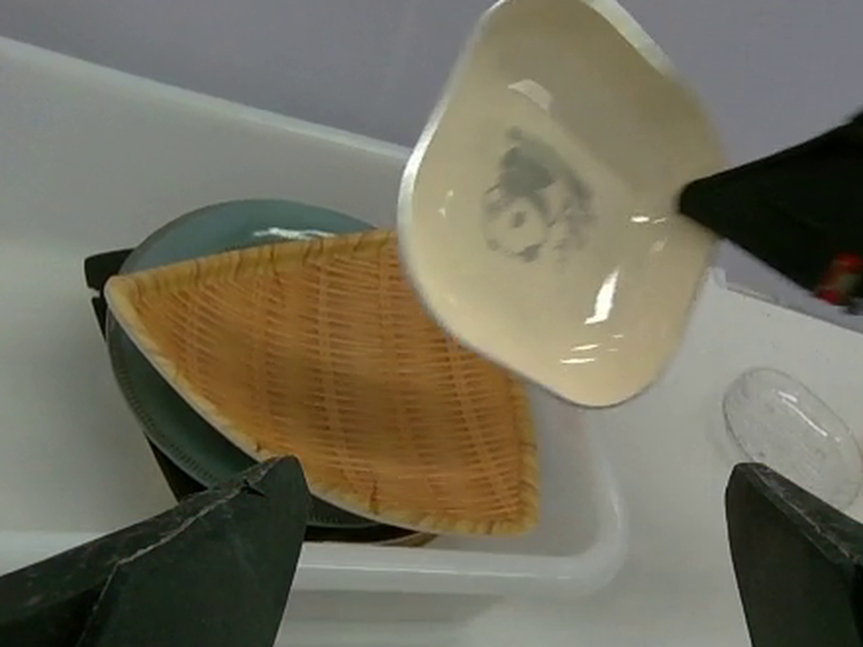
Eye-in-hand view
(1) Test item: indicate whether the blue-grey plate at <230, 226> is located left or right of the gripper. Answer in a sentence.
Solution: To center on the blue-grey plate at <230, 226>, the arm must translate left.
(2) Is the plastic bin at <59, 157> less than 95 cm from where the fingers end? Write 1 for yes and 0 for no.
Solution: 1
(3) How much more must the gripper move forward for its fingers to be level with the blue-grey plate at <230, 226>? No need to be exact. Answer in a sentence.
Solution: The remaining forward travel before the fingers are even with the blue-grey plate at <230, 226> is 27 cm.
